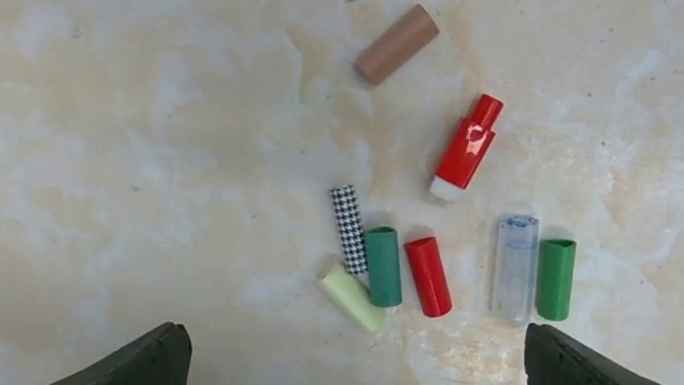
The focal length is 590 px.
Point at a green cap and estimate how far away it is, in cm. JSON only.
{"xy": [382, 251], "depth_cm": 22.6}
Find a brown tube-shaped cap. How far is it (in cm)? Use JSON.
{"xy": [411, 34], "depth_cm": 20.6}
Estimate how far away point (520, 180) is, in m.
0.22
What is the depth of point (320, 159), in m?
0.23
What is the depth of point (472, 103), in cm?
21.8
